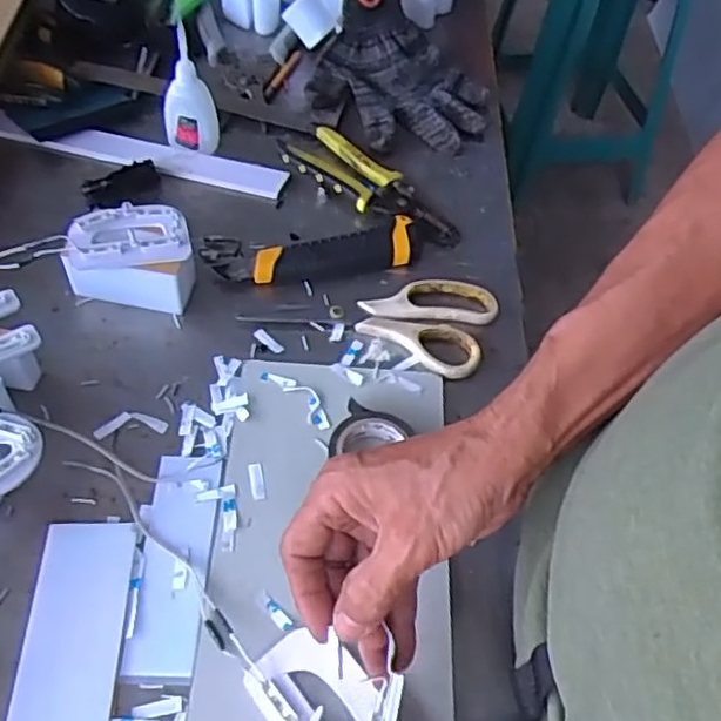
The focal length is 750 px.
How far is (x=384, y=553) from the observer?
343 mm

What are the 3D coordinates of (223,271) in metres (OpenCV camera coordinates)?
(-0.104, -0.067, 0.572)

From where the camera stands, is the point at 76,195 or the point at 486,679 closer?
the point at 486,679

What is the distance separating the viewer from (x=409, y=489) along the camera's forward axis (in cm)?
34.6

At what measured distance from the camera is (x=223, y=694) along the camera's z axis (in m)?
0.395

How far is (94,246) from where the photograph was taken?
51.9cm

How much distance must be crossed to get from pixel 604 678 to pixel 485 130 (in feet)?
1.804

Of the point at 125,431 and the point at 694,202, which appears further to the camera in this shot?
the point at 125,431

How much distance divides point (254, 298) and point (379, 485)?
0.255 metres

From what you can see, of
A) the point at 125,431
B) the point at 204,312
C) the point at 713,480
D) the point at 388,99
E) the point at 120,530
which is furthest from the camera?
the point at 388,99

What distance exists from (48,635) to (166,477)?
0.357 feet

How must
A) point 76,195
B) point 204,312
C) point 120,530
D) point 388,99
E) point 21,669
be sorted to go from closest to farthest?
point 21,669 → point 120,530 → point 204,312 → point 76,195 → point 388,99

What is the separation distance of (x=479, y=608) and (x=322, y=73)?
20.36 inches

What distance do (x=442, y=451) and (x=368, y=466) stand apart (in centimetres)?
3.6

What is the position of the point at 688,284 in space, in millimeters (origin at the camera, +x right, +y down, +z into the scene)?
(151, -35, 347)

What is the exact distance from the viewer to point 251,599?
1.392 feet

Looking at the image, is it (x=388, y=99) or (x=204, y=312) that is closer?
(x=204, y=312)

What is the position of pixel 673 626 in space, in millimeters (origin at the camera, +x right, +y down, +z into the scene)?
(98, 83, 236)

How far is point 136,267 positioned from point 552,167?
4.524ft

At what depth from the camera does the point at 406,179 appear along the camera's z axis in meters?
0.646

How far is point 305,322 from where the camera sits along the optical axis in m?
0.551

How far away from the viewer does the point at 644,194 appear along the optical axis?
1840mm

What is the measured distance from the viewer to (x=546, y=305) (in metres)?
1.721
